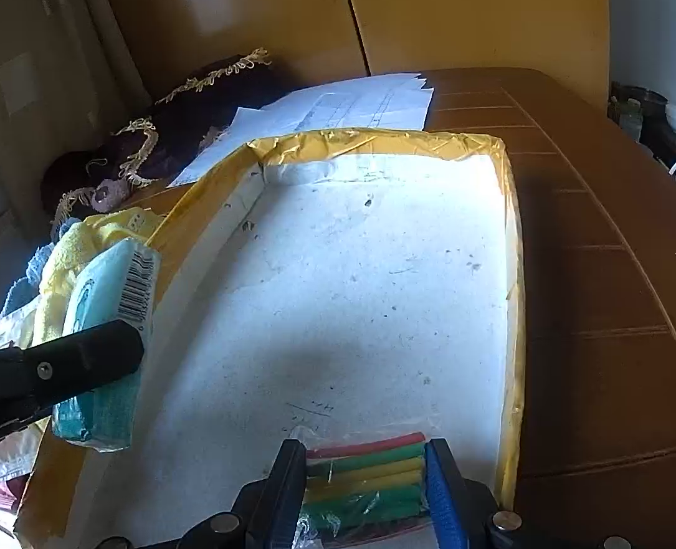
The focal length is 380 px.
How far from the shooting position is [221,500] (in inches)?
5.21

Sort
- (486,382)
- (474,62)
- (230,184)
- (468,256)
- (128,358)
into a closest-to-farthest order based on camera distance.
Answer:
(128,358), (486,382), (468,256), (230,184), (474,62)

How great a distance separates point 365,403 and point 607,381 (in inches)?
4.24

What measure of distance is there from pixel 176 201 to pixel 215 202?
15.5 centimetres

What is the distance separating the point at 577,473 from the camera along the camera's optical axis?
10.8 cm

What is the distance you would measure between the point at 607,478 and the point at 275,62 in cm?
69.4

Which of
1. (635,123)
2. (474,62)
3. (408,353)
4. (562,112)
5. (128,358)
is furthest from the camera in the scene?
(635,123)

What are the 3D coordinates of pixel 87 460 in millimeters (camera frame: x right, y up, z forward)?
(-126, -83, 142)

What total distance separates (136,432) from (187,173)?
0.34 meters

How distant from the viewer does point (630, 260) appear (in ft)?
0.58

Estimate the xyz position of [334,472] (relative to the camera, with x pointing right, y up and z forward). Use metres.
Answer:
(-0.002, -0.064, 0.113)

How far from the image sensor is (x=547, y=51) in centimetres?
49.7

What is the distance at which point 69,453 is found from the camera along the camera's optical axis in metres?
0.13

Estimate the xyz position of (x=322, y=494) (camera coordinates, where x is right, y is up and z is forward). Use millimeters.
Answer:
(-6, -70, 109)

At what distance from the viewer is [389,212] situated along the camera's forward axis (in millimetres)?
244

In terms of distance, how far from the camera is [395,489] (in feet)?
0.35

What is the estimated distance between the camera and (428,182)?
254mm

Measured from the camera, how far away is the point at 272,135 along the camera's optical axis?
433 millimetres

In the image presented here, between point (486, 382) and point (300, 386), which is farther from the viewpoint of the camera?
point (300, 386)

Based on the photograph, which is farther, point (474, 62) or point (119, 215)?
point (474, 62)

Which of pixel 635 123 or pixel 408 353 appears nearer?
pixel 408 353

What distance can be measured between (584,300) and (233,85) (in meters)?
0.56

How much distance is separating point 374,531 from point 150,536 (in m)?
0.10
